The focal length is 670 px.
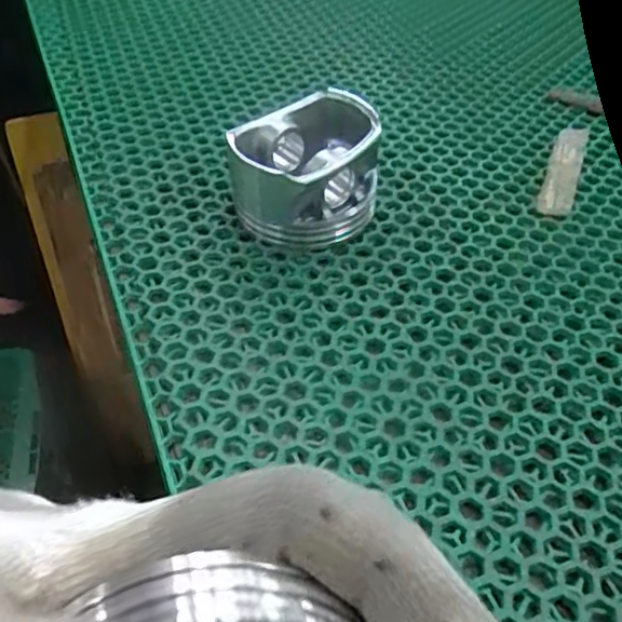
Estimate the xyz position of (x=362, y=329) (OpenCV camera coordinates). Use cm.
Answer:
(2.3, 0.9, 30.2)

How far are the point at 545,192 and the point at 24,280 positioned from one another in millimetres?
891

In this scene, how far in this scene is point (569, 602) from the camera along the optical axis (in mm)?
221

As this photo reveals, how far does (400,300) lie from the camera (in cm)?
31.6

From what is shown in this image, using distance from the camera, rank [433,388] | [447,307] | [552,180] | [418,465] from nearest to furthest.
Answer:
[418,465] < [433,388] < [447,307] < [552,180]

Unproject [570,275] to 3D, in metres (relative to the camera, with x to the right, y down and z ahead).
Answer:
(0.129, -0.017, 0.330)

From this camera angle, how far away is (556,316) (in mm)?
311

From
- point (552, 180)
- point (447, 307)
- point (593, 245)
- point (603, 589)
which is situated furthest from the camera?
point (552, 180)

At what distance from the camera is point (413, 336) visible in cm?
30.1

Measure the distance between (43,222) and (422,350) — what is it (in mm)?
682

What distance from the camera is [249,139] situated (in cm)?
33.3

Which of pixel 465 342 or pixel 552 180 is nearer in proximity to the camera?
pixel 465 342

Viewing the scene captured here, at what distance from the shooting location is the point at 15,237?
98.9cm

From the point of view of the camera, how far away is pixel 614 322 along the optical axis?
31.0cm

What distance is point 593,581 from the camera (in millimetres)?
226

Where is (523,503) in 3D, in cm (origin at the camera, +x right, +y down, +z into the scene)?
(7.8, 7.1, 24.5)

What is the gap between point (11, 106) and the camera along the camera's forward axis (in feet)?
2.642

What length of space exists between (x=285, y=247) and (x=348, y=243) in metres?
0.032

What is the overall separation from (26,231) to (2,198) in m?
0.065

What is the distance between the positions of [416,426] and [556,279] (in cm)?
11.7

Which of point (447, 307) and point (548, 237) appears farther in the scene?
point (548, 237)

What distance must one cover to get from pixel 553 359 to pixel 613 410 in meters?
0.033
